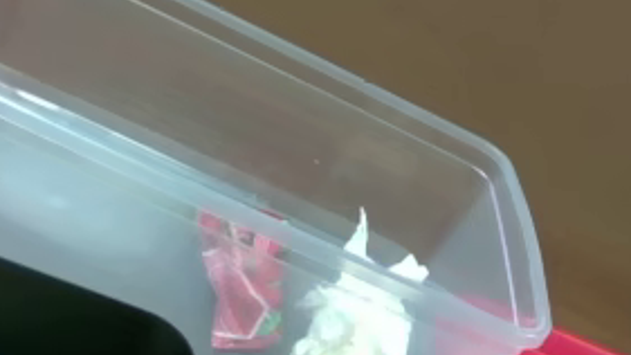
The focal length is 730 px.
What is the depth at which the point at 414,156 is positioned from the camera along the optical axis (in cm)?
42.9

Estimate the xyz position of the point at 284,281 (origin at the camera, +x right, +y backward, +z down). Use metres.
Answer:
(-0.011, -0.269, 0.038)

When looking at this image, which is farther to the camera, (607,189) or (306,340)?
(607,189)

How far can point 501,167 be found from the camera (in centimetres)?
41.0

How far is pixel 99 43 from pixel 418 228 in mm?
217

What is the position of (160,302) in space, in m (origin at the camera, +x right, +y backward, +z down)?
(-0.059, -0.285, 0.048)

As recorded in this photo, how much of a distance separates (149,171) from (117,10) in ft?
0.635

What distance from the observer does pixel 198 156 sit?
45.1cm

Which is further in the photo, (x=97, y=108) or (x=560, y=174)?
(x=560, y=174)

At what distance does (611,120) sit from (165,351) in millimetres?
453

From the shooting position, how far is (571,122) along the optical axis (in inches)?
23.69

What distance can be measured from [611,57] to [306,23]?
9.69 inches

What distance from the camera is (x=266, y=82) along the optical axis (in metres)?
0.422

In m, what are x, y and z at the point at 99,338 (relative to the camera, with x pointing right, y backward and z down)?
(-0.083, -0.287, 0.062)

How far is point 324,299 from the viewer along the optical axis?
0.271m

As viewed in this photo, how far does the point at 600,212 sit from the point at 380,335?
0.429m

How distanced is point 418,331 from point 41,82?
284 millimetres

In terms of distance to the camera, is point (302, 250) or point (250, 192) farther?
point (250, 192)

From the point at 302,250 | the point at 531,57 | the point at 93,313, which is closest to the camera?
the point at 302,250

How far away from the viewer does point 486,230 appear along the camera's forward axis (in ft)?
1.282

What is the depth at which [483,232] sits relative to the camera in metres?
0.393

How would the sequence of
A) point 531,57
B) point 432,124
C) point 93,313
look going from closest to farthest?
point 93,313 → point 432,124 → point 531,57

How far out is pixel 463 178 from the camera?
1.410 ft
